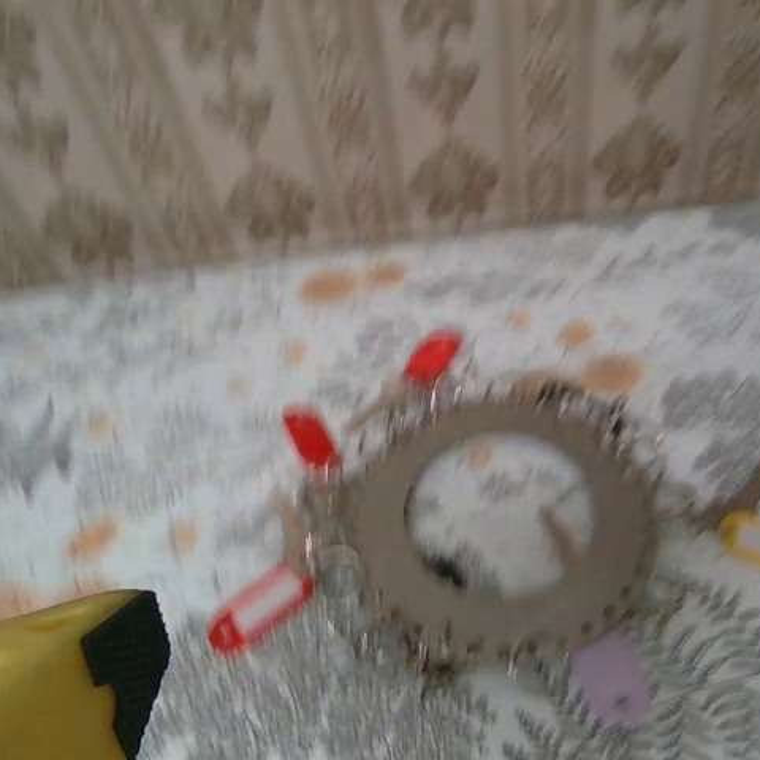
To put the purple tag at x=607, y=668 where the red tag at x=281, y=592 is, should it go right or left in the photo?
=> Left
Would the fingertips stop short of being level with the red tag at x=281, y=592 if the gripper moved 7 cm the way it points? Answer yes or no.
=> Yes
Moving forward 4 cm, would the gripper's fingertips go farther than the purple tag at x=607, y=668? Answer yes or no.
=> No
